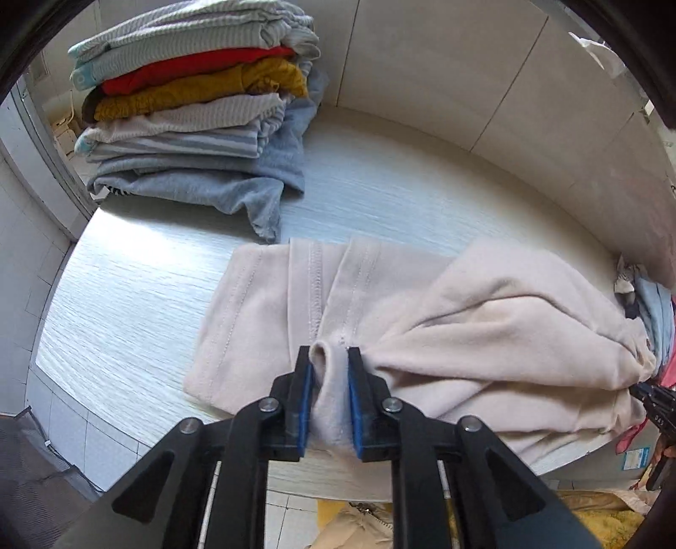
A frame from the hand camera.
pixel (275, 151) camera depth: 17.2 cm.
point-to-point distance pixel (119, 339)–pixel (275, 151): 17.5 cm.
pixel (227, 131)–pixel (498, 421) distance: 25.0 cm.
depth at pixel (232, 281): 14.8 cm.
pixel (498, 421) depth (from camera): 11.8 cm.
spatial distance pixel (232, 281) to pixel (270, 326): 3.9 cm.
